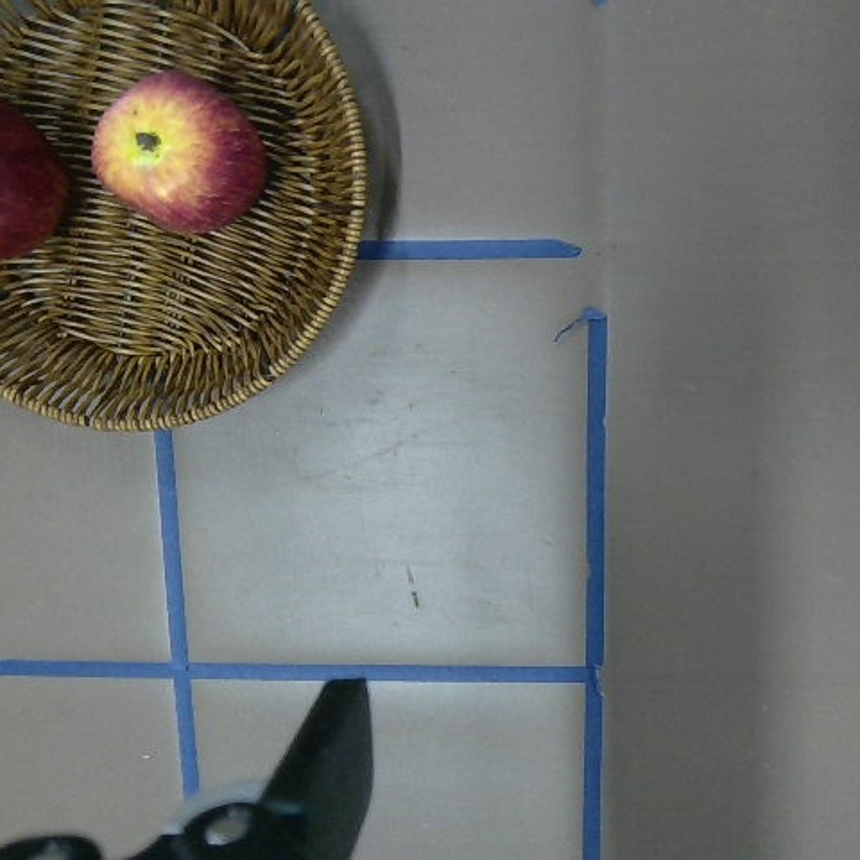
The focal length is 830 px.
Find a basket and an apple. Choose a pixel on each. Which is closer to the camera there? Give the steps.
Basket: pixel (129, 323), depth ≈ 43.5 cm
Apple: pixel (178, 151), depth ≈ 36.3 cm
Depths: 36.3 < 43.5
Answer: apple
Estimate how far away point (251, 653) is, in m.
0.47
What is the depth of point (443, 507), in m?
0.46
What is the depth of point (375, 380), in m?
0.44
